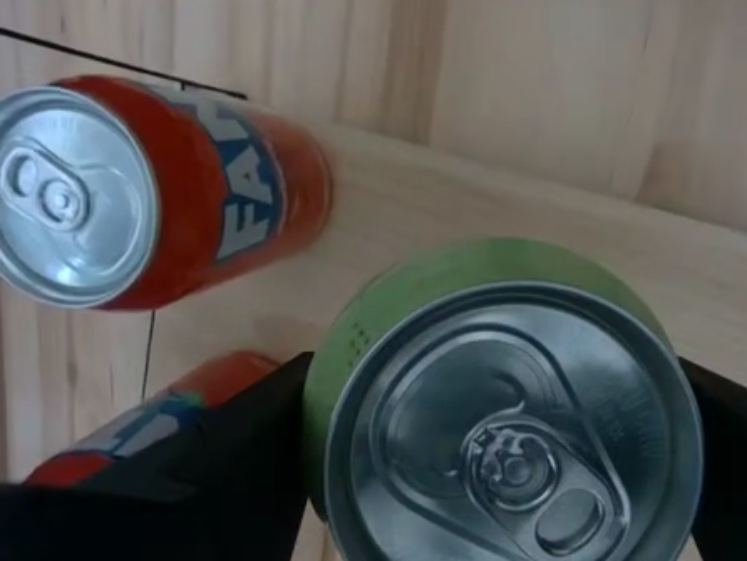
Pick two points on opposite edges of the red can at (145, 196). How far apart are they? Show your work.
Real size: about 6.0 cm
Endpoints: (145, 84), (145, 308)
Apparent size = 308 - 84 = 224 px
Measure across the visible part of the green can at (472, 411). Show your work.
Real size: about 6.0 cm
Endpoints: (305, 411), (697, 411)
Apparent size = 697 - 305 = 392 px
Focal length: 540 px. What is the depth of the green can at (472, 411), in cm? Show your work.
Distance = focal length * real size / apparent size = 540 * 6.0 / 392 = 8.3 cm
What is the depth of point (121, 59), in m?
0.294
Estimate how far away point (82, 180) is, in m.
0.132
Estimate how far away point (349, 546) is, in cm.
8.1
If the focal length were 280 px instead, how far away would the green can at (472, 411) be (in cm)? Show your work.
Distance = focal length * real size / apparent size = 280 * 6.0 / 392 = 4.3 cm
